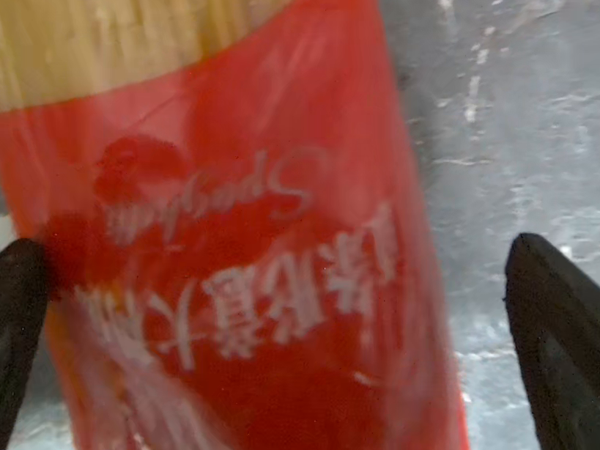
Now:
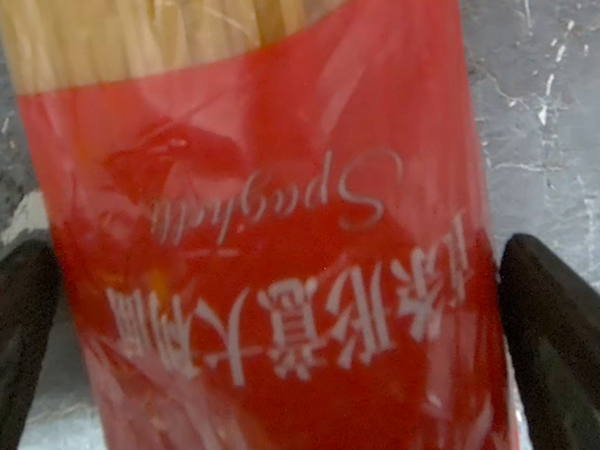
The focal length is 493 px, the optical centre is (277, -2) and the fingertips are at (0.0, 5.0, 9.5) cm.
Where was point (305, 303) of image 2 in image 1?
[245, 288]
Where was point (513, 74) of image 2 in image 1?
[441, 77]
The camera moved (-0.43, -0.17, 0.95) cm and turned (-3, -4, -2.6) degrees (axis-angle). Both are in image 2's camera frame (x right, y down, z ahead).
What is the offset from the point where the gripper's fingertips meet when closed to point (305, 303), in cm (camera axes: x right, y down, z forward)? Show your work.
In image 1: (245, 288)
Lens distortion: small
With the camera's turn undone = (245, 288) rotated by (3, 4, 2.6) degrees = (268, 253)
Disparity in y = 253 - 303 = -50 px
Pixels from centre = 253 - (-2) = 255 px
Depth = (focal length * move down - pixels from centre * move ahead) / disparity = (493 * (-0.17) - 255 * 0.95) / (-50) = (-83.81 - 242.25) / (-50) = -326.06 / (-50) = 6.5 cm
Right of the camera ~ 0.4 cm
Down from the camera ~ 3.8 cm
Offset = (right, down, depth) - fingertips = (0.4, 3.8, 6.5) - (0.0, 5.0, 9.5) = (0.4, -1.2, -3.0) cm
Between the fingers? no
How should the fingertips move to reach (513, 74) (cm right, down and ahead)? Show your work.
In image 1: (441, 77)
Lens distortion: small
With the camera's turn undone = (441, 77) rotated by (3, 4, 2.6) degrees = (476, 61)
Disparity in x = 476 - 513 = -37 px
Pixels from centre = 476 - 277 = 199 px
Depth = (focal length * move right - pixels from centre * move ahead) / disparity = (493 * (-0.43) - 199 * 0.95) / (-37) = (-211.99 - 189.05) / (-37) = -401.04 / (-37) = 10.8 cm
Right of the camera = (x - centre x) * depth / focal length = (513 - 277) * 10.8 / 493 = 5.2 cm
Down from the camera = (y - centre y) * depth / focal length = (74 - (-2)) * 10.8 / 493 = 1.7 cm
Offset = (right, down, depth) - fingertips = (5.2, 1.7, 10.8) - (0.0, 5.0, 9.5) = (5.2, -3.3, 1.3) cm
Between the fingers? no
